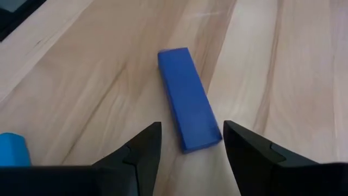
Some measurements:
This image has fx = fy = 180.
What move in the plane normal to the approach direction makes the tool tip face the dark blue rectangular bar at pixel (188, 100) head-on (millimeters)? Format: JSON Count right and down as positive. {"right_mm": -2, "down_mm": -15}
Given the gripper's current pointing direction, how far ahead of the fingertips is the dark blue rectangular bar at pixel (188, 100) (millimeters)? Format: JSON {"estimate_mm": 12}
